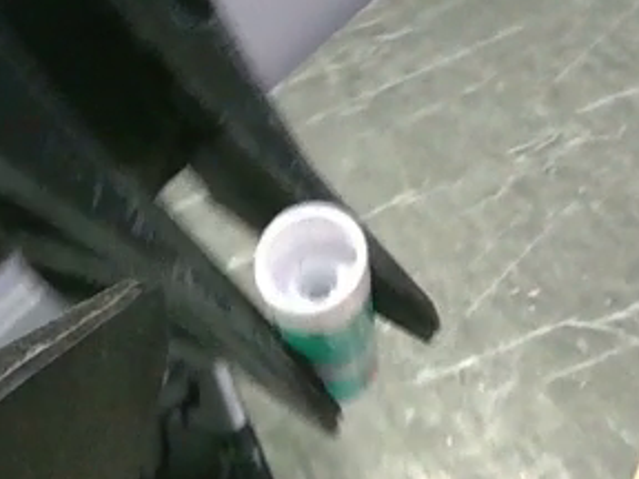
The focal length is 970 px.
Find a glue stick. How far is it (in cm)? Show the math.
Position in the image: (309, 251)
Opposite edges: (264, 306), (368, 298)
Size in the image = √((368 - 264)² + (306 - 298)²) = 104 px
True size ≈ 1.8 cm
Depth = focal length × true size / size in the image = 970 × 1.8 / 104 = 16.8 cm
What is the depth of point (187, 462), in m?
0.609
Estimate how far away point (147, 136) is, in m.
0.209
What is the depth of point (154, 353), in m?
0.143
